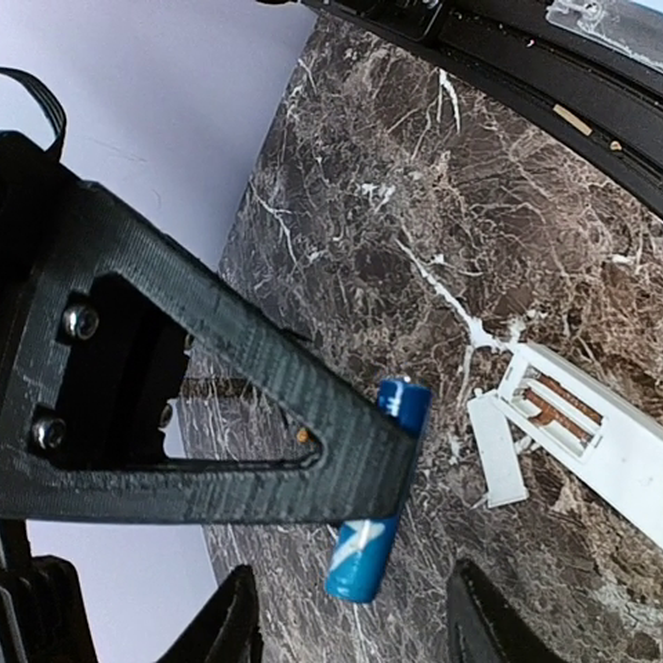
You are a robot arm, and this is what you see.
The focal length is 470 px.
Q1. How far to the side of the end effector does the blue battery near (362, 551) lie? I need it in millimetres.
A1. right 1mm

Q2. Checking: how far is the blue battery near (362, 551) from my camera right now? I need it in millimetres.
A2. 77mm

